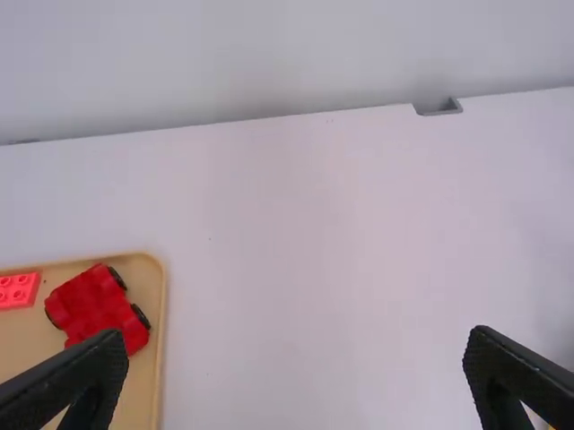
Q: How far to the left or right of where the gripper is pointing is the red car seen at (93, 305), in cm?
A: 17.3 cm to the left, more or less.
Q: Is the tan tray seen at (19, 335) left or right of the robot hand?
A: Confirmed: left.
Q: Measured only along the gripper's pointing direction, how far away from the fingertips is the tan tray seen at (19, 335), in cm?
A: Still 16.2 cm.
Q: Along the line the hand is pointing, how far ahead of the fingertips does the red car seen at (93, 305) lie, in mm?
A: The red car seen at (93, 305): 164 mm.
